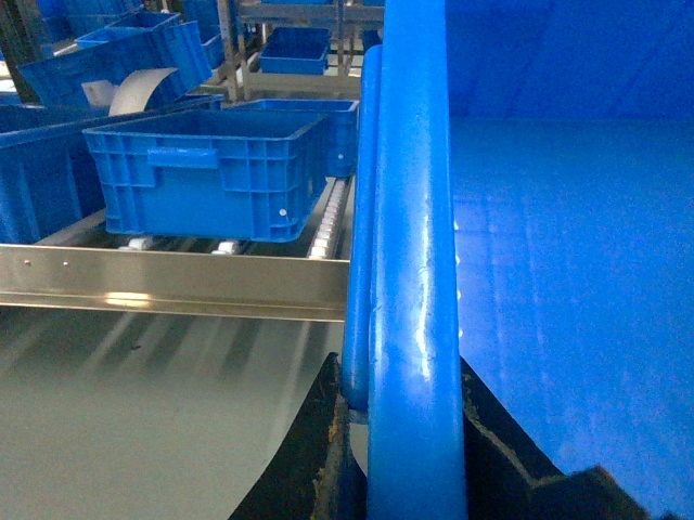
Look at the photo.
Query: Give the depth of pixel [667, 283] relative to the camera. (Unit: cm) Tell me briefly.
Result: From the lens, pixel [667, 283] is about 24.6 centimetres away.
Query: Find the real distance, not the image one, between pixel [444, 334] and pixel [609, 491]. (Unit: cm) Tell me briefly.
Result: Straight-line distance, pixel [444, 334] to pixel [609, 491]: 3.6 centimetres.
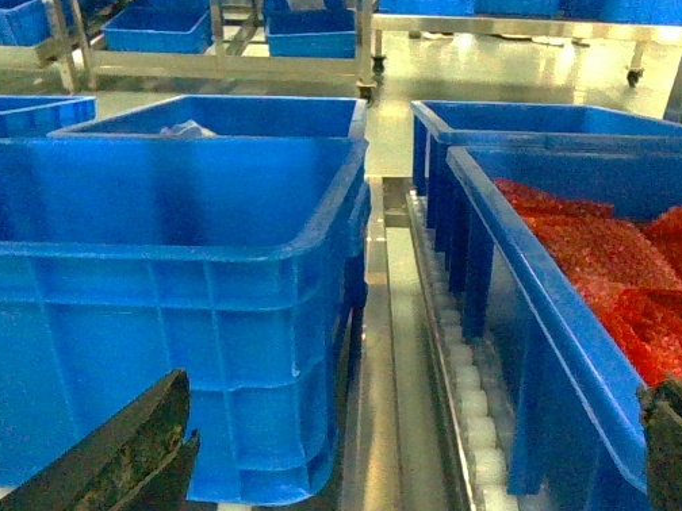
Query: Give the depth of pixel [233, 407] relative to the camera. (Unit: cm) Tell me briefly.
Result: From the lens, pixel [233, 407] is about 29.7 centimetres away.
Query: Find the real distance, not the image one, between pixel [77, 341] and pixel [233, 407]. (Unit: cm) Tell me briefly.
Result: Straight-line distance, pixel [77, 341] to pixel [233, 407]: 8.9 centimetres.
